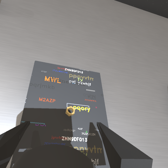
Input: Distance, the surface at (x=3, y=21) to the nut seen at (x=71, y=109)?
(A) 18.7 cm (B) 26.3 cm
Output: B
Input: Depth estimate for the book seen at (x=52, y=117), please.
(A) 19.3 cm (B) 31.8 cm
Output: A
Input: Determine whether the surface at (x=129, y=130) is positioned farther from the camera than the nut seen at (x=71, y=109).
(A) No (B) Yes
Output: B
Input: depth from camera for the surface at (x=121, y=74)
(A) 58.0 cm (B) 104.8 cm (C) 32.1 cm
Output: C
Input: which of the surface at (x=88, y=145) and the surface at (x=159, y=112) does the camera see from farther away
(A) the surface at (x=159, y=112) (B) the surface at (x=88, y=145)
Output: A
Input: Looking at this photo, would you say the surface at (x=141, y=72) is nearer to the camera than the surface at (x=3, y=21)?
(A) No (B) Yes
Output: A
